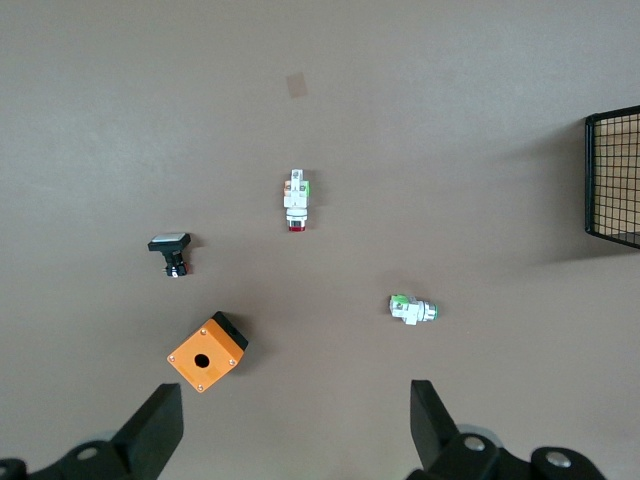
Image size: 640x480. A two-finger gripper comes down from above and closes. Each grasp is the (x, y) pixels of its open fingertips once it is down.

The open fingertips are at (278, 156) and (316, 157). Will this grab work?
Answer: No

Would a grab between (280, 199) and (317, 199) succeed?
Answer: Yes

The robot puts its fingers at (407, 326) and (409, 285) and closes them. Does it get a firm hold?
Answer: Yes

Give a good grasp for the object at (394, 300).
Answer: [[409, 331], [410, 280]]

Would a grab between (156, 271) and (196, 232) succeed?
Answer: Yes

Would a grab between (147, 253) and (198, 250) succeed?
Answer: Yes

